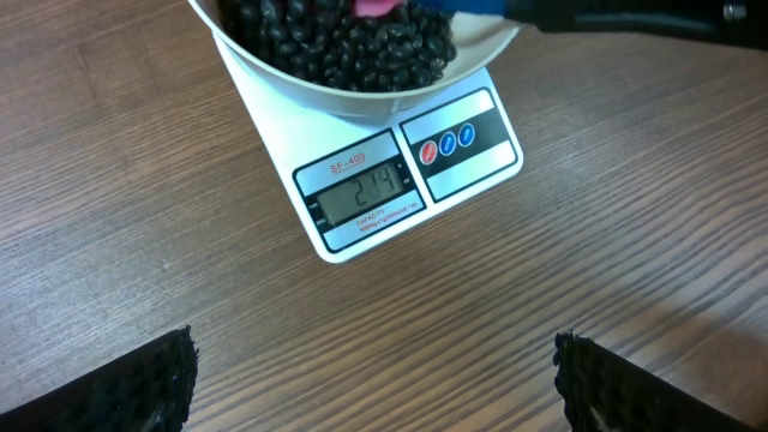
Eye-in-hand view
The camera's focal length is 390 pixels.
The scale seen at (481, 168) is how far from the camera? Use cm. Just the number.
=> 25.7
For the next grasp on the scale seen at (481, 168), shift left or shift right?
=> right
